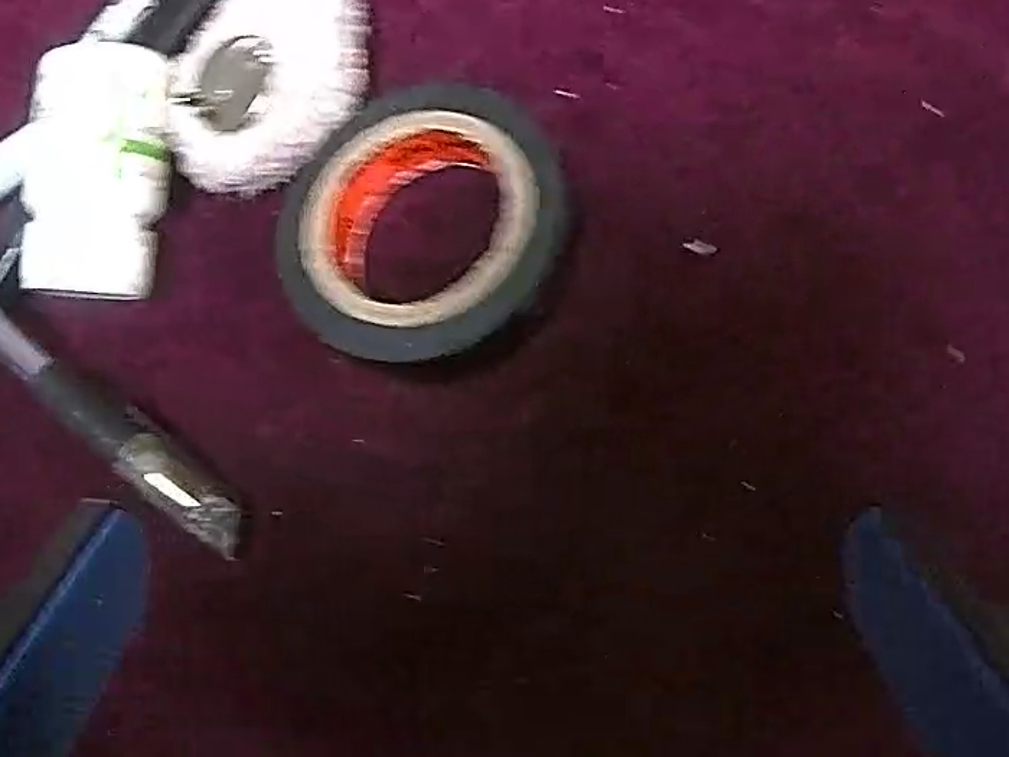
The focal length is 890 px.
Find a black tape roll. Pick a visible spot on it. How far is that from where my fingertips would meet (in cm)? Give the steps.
Where the fingertips would meet: pixel (500, 504), depth ≈ 12.9 cm
Black tape roll: pixel (436, 126), depth ≈ 18.5 cm
Forward = object depth − fingertip depth = 18.5 − 12.9 = 5.6 cm
Right of the fingertips ≈ -1.3 cm
Down from the fingertips ≈ -6.4 cm
Total distance = √(forward² + right² + down²) = √(5.6² + (-1.3)² + (-6.4)²) = 8.6 cm
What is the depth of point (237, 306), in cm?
19.8
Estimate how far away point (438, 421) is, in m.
0.174
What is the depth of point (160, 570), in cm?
17.6
